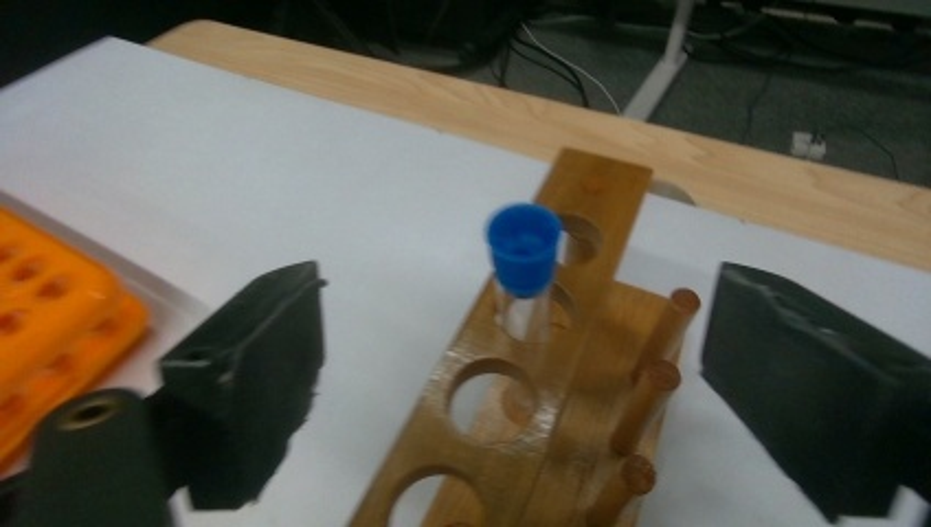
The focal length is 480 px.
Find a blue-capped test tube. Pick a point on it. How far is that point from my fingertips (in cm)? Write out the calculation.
Where the fingertips would meet: pixel (502, 290), depth ≈ 11.2 cm
Blue-capped test tube: pixel (525, 227), depth ≈ 10.5 cm
Ahead = object depth - fingertip depth = 10.5 - 11.2 = -0.7 cm
Right of the fingertips ≈ 0.5 cm
Down from the fingertips ≈ -1.4 cm
Distance = √(ahead² + right² + down²) = √((-0.7)² + 0.5² + (-1.4)²) = 1.6 cm
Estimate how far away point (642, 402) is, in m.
0.145
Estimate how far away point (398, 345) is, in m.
0.232
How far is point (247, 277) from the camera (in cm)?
26.6
